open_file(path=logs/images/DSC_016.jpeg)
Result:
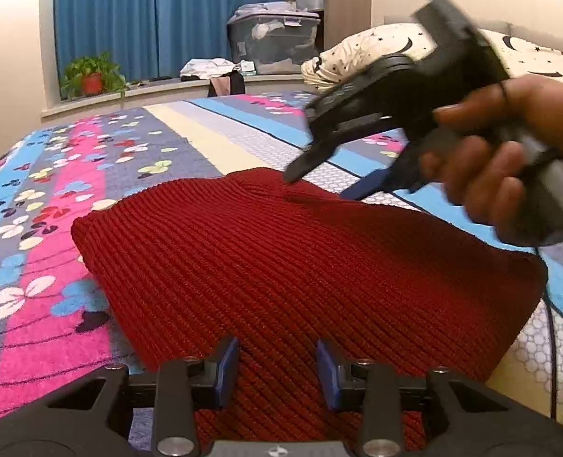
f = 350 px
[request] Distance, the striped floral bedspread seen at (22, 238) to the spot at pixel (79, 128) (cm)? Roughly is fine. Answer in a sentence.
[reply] I get 94 centimetres.
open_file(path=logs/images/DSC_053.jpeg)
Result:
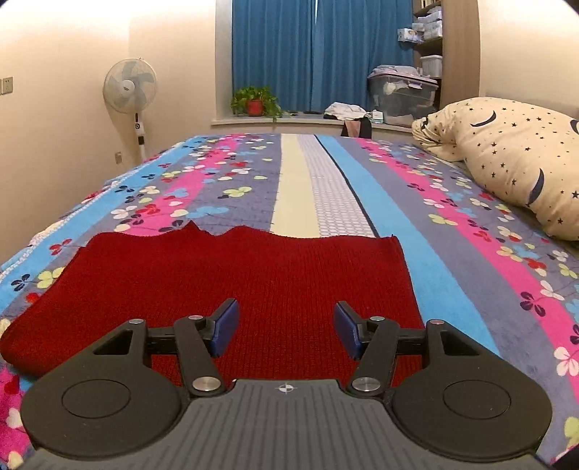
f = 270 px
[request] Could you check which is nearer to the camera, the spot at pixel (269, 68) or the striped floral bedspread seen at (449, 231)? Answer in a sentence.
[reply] The striped floral bedspread seen at (449, 231) is closer to the camera.
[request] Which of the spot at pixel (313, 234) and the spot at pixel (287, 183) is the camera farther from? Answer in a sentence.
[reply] It would be the spot at pixel (287, 183).
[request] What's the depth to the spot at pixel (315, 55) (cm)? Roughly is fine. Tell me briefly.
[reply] Roughly 224 centimetres.
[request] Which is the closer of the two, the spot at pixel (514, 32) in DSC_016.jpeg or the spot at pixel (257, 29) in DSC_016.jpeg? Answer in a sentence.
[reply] The spot at pixel (514, 32) in DSC_016.jpeg is closer to the camera.
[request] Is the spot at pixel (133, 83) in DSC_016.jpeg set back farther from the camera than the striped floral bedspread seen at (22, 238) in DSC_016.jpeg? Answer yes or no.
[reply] yes
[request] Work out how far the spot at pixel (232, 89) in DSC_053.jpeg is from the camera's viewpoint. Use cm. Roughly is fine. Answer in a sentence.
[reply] It's roughly 244 centimetres from the lens.
